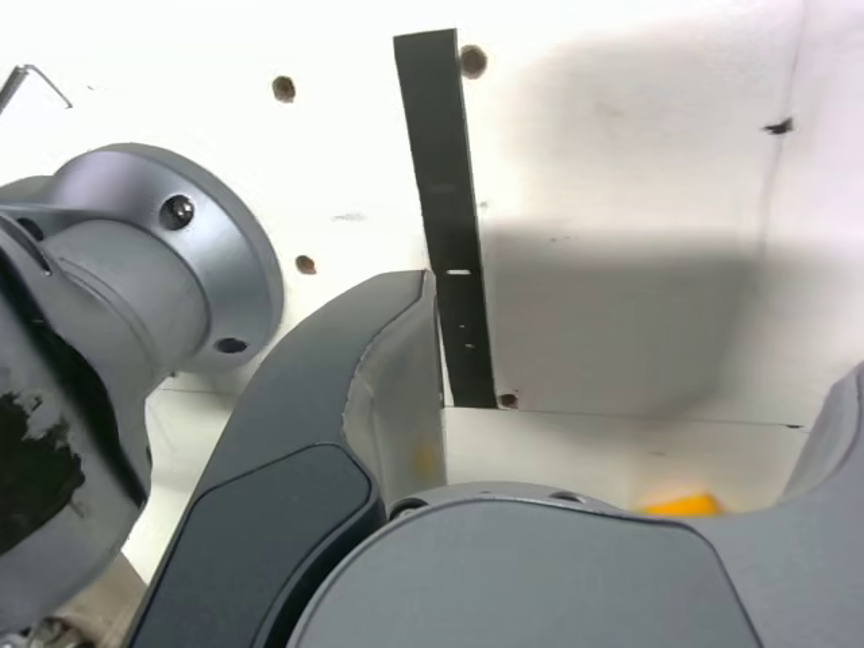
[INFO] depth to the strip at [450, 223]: 190mm
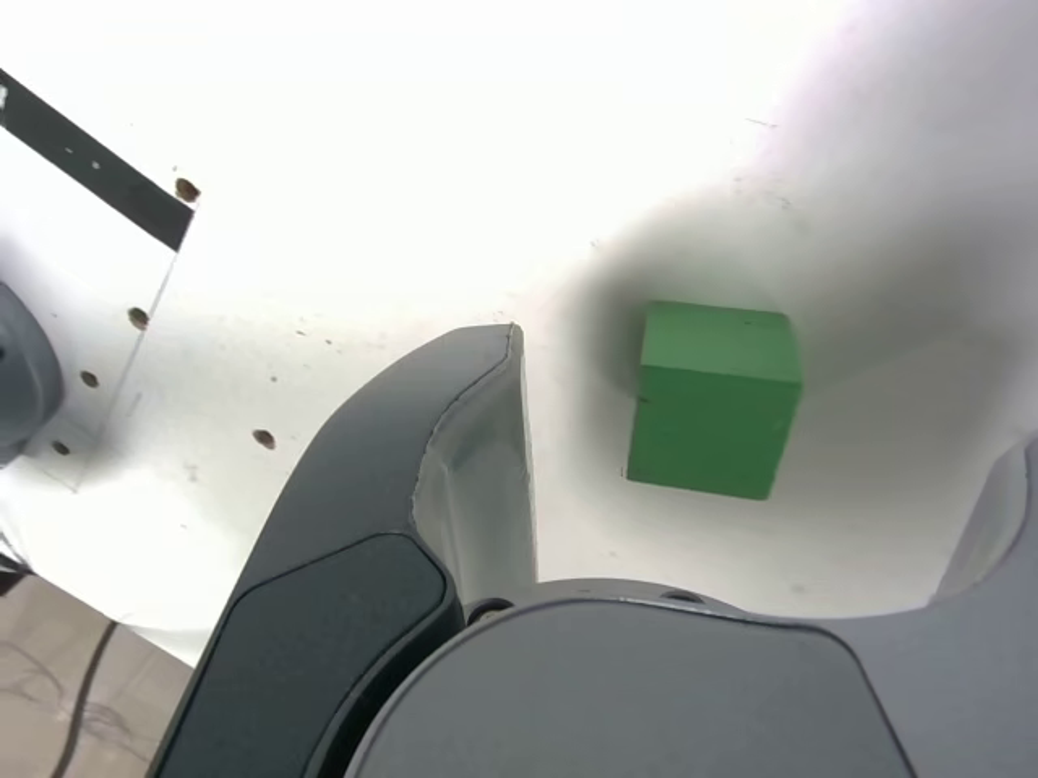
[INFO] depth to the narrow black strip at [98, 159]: 210mm
